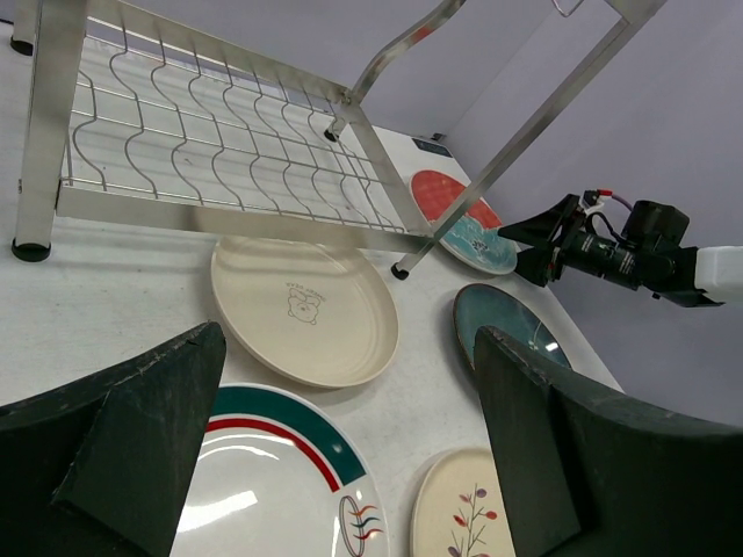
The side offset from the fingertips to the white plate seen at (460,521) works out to 0.090m right.
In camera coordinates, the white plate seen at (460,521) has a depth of 0.391m.
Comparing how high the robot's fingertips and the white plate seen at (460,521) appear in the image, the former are higher.
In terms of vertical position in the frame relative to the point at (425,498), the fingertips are further up.
